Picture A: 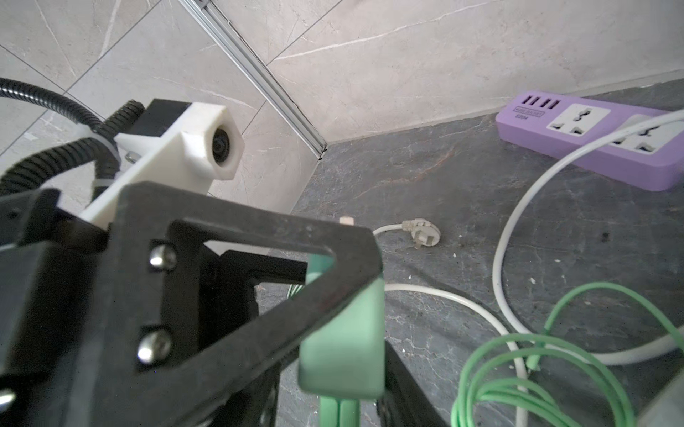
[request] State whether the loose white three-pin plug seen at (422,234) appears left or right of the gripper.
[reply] right
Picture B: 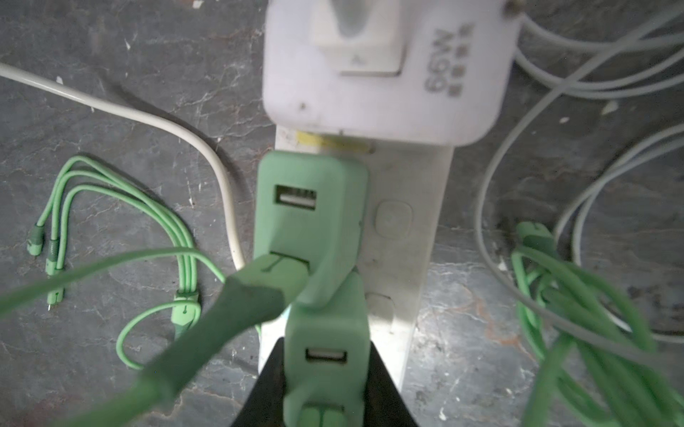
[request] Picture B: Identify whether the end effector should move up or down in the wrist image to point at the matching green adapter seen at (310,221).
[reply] up
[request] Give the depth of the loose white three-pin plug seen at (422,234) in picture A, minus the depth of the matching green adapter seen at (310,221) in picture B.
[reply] 23.1 centimetres
